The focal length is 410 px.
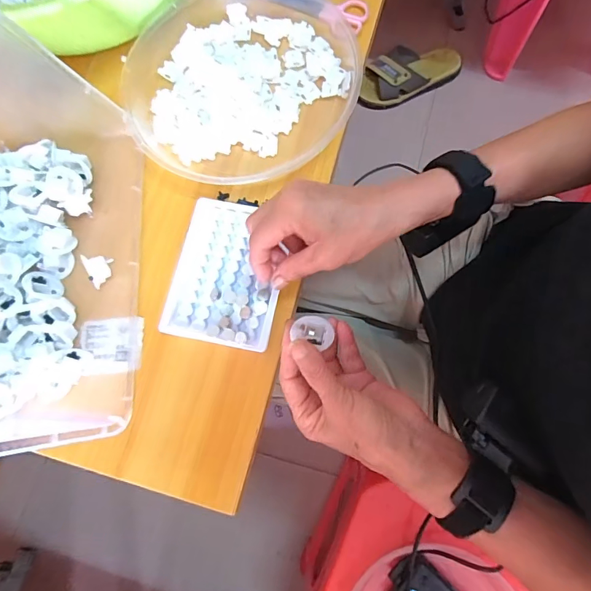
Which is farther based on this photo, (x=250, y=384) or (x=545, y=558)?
(x=250, y=384)

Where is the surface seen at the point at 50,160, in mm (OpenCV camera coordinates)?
(-232, -132, 417)

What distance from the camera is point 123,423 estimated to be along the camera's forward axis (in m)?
0.375

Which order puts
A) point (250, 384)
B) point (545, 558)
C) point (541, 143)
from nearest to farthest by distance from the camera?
point (545, 558)
point (541, 143)
point (250, 384)

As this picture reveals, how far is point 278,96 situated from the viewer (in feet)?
1.368

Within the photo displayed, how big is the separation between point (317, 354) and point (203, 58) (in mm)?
348

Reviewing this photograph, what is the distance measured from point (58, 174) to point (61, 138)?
5.1 centimetres

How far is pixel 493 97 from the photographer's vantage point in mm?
913

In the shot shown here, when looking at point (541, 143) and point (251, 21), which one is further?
point (251, 21)

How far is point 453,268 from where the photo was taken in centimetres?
45.1

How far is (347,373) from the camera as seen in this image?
334 mm

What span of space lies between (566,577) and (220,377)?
289 mm

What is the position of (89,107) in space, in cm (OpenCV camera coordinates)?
(-20.1, -18.8, 42.1)

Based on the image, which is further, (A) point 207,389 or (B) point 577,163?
(A) point 207,389

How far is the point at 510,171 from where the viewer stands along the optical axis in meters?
0.288

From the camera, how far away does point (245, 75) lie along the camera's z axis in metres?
0.425

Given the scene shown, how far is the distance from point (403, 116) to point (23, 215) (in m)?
0.829

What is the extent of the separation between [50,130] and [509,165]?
42.7 cm

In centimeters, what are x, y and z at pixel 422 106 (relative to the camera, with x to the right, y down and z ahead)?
(31.1, -46.0, 93.4)

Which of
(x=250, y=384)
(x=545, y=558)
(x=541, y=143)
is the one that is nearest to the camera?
(x=545, y=558)

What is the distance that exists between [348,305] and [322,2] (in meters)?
0.337

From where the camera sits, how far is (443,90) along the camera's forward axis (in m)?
0.917

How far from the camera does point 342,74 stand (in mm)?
407
